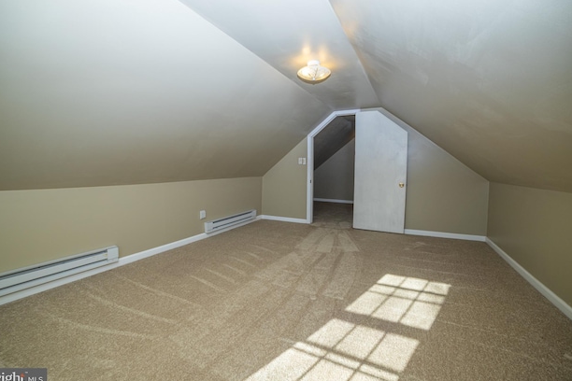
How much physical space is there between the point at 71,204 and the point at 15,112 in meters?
1.14

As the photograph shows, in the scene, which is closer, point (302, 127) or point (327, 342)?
point (327, 342)

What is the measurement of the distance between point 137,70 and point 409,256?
11.3 feet

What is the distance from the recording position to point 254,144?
3.83 meters

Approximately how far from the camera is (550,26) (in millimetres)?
747

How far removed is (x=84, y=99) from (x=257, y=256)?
89.9 inches

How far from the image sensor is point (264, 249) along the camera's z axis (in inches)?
132

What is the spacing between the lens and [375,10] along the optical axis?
1.31m

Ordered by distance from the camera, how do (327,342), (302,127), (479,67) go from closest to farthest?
1. (479,67)
2. (327,342)
3. (302,127)

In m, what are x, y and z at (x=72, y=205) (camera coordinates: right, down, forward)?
(-2.10, 0.15, 2.38)

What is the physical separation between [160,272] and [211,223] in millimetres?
1351

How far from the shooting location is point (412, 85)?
2.11 meters

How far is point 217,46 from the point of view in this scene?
6.33ft

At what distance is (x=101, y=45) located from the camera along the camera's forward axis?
1467 millimetres

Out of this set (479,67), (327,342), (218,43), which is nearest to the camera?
(479,67)

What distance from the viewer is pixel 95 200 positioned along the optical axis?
2.55 meters

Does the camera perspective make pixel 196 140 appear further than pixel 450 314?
Yes

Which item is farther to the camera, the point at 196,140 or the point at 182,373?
the point at 196,140

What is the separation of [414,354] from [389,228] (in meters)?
2.95

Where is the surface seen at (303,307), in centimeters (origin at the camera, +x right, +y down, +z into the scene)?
(14, 94, 198)

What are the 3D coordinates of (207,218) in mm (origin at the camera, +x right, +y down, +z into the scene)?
(-1261, 454, 3910)

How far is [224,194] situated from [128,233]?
1.67 m

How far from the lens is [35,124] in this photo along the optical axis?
1.65 meters
